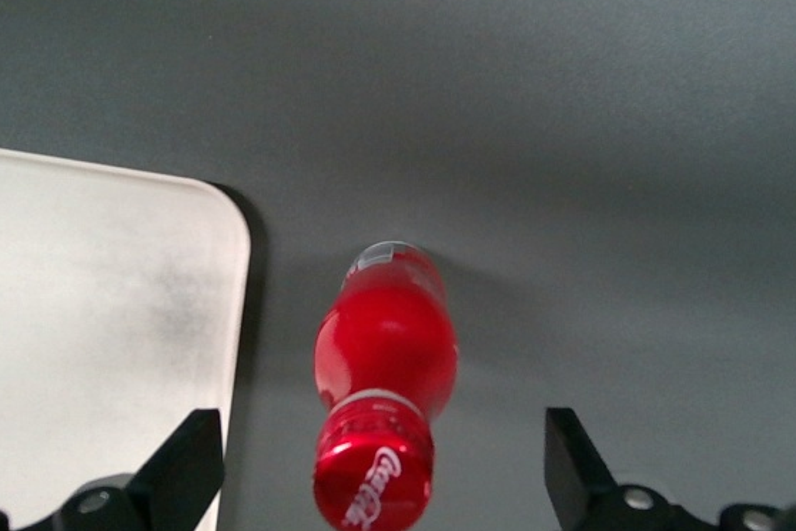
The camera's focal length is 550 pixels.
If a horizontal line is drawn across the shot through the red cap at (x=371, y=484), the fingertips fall above it.
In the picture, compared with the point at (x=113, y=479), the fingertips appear higher.
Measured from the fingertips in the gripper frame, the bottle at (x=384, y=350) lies 0.1 cm to the right, 1.3 cm up and 2.0 cm forward.
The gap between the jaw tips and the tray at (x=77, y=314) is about 21.8 cm.
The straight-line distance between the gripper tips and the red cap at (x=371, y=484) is 2.9 cm.
